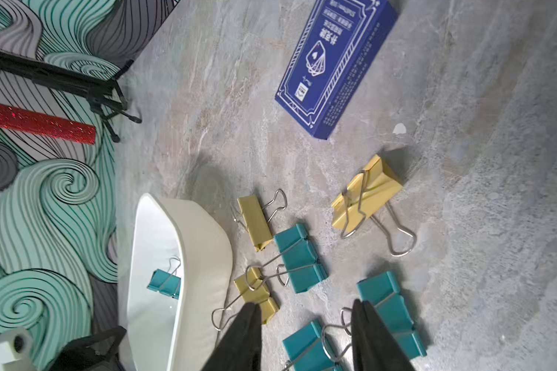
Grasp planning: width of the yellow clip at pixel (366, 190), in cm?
2.8 centimetres
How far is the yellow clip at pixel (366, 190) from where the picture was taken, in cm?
17.6 centimetres
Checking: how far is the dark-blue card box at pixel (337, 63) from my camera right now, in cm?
18.2 centimetres
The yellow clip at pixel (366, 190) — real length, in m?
0.058 metres
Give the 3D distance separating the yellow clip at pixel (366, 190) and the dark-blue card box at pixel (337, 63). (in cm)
8.9 centimetres
